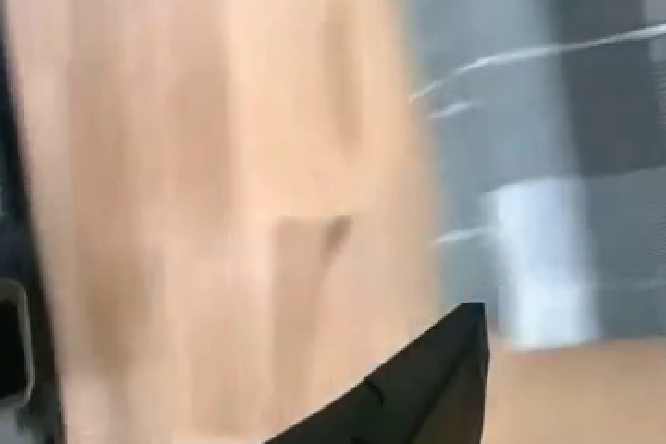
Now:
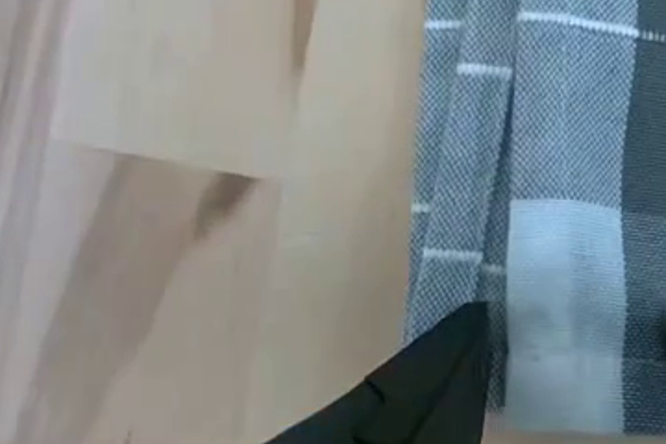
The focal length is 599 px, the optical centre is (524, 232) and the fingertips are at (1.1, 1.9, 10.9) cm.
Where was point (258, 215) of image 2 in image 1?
[355, 241]
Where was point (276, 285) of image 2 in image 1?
[375, 288]
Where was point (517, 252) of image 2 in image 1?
[502, 230]
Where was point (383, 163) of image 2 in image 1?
[416, 187]
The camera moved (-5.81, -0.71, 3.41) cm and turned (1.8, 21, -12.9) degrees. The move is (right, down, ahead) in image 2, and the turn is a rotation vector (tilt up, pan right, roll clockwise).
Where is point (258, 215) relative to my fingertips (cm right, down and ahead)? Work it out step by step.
Same point in image 1: (355, 241)
Lens distortion: small
Without the rotation = (355, 241) rotated by (-1.8, -21, 12.9) degrees = (79, 190)
Disparity in x = 79 - 258 = -179 px
Pixels from centre = 79 - 524 = -445 px
Depth = (focal length * move right - pixels from centre * move ahead) / disparity = (599 * (-5.81) - (-445) * 3.41) / (-179) = (-3480.19 - (-1517.45)) / (-179) = -1962.74 / (-179) = 11.0 cm
Right of the camera = (x - centre x) * depth / focal length = (258 - 524) * 11.0 / 599 = -4.9 cm
Down from the camera = (y - centre y) * depth / focal length = (215 - 232) * 11.0 / 599 = -0.3 cm
Offset = (right, down, depth) - fingertips = (-4.9, -0.3, 11.0) - (1.1, 1.9, 10.9) = (-6.0, -2.2, 0.1) cm
Would closing now pinch that exact spot? no
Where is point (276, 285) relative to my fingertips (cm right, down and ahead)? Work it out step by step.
Same point in image 1: (375, 288)
Lens distortion: small
Without the rotation = (375, 288) rotated by (-1.8, -21, 12.9) degrees = (92, 250)
Disparity in x = 92 - 276 = -184 px
Pixels from centre = 92 - 524 = -432 px
Depth = (focal length * move right - pixels from centre * move ahead) / disparity = (599 * (-5.81) - (-432) * 3.41) / (-184) = (-3480.19 - (-1473.12)) / (-184) = -2007.07 / (-184) = 10.9 cm
Right of the camera = (x - centre x) * depth / focal length = (276 - 524) * 10.9 / 599 = -4.5 cm
Down from the camera = (y - centre y) * depth / focal length = (285 - 232) * 10.9 / 599 = 1.0 cm
Offset = (right, down, depth) - fingertips = (-4.5, 1.0, 10.9) - (1.1, 1.9, 10.9) = (-5.6, -0.9, 0.0) cm
Would closing now pinch that exact spot? no
